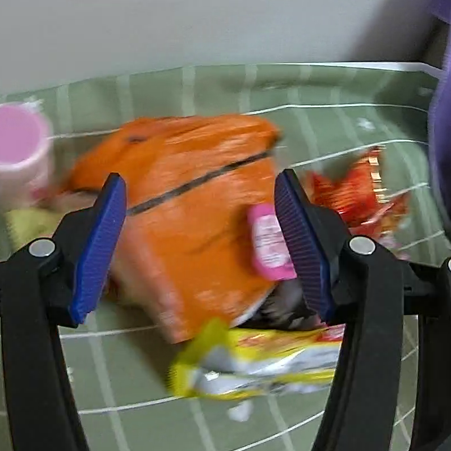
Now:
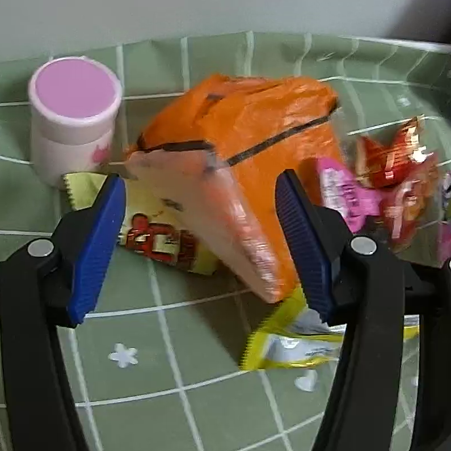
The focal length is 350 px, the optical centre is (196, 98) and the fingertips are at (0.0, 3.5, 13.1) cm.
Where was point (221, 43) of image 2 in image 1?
[160, 79]
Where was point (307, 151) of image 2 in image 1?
[241, 189]
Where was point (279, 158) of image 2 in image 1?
[204, 199]
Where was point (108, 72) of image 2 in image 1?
[37, 118]
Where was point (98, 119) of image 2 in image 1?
[30, 162]
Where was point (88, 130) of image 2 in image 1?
[19, 173]
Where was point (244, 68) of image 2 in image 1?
[183, 103]
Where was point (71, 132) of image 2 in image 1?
[5, 175]
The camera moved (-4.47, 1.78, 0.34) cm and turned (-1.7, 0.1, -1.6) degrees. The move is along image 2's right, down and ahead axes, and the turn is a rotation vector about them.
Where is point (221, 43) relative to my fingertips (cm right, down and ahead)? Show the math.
In image 1: (160, 79)
Lens distortion: small
Corrected for the turn = (160, 79) rotated by (1.7, -0.1, 1.6) degrees = (160, 68)
Disparity in x = 160 - 221 = -61 px
Pixels from centre = 160 - 196 = -36 px
Depth = (focal length × move right - pixels from centre × move ahead) / disparity = (350 × (-4.47) - (-36) × 0.34) / (-61) = (-1564.5 - (-12.24)) / (-61) = -1552.26 / (-61) = 25.4 cm
Right of the camera = (x - centre x) × depth / focal length = (221 - 196) × 25.4 / 350 = 1.8 cm
Down from the camera = (y - centre y) × depth / focal length = (43 - 98) × 25.4 / 350 = -4.0 cm
Offset = (right, down, depth) - fingertips = (1.8, -4.0, 25.4) - (0.0, 3.5, 13.1) = (1.8, -7.5, 12.3) cm
Between the fingers? no
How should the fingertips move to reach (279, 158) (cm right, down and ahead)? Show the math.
In image 1: (204, 199)
Lens distortion: small
Corrected for the turn = (204, 199) rotated by (1.7, -0.1, 1.6) degrees = (201, 188)
Disparity in x = 201 - 279 = -78 px
Pixels from centre = 201 - 196 = 5 px
Depth = (focal length × move right - pixels from centre × move ahead) / disparity = (350 × (-4.47) - 5 × 0.34) / (-78) = (-1564.5 - 1.7) / (-78) = -1566.2 / (-78) = 20.1 cm
Right of the camera ≈ 4.9 cm
Down from the camera ≈ 3.5 cm
Offset = (right, down, depth) - fingertips = (4.9, 3.5, 20.1) - (0.0, 3.5, 13.1) = (4.9, 0.0, 7.0) cm
Between the fingers? no
